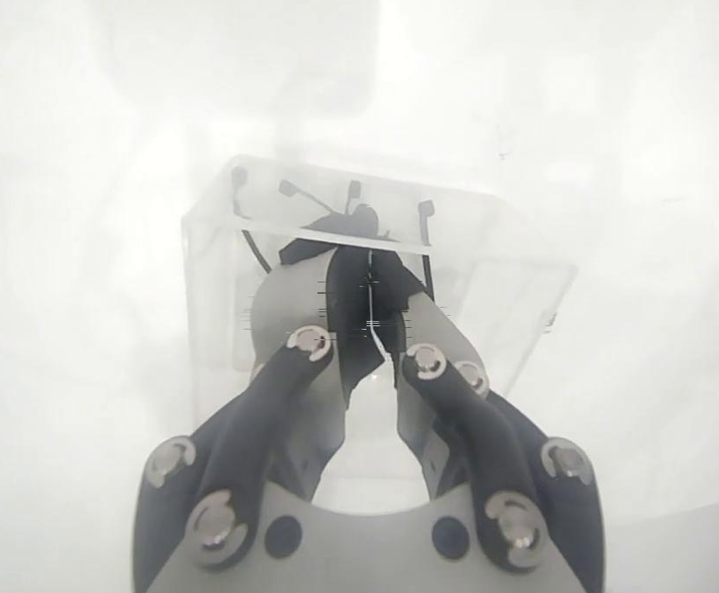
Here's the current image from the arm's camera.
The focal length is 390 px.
Need depth of the point at (10, 64) from the camera. I need it in inches. Roughly is fine. Just the number.
4

Need depth of the point at (666, 471) from the camera. I need it in inches. Roughly is fine. Just the number.
9

Need depth of the point at (291, 263) from the camera. I need it in inches. Roughly is fine. Just the number.
5

Need depth of the point at (505, 85) from the camera. I need it in inches. Roughly is fine. Just the number.
4

Need depth of the point at (665, 310) from the camera. I need it in inches. Roughly is fine. Just the number.
6

Need depth of the point at (250, 177) from the camera. I need it in inches. Roughly is fine. Just the number.
5

Estimate how far from the lens the point at (463, 155) is. I need it in inches. Roughly is fine. Just the number.
5

how far away is the point at (463, 155) from the point at (250, 177)
I need it in inches. Roughly is fine. Just the number.
3

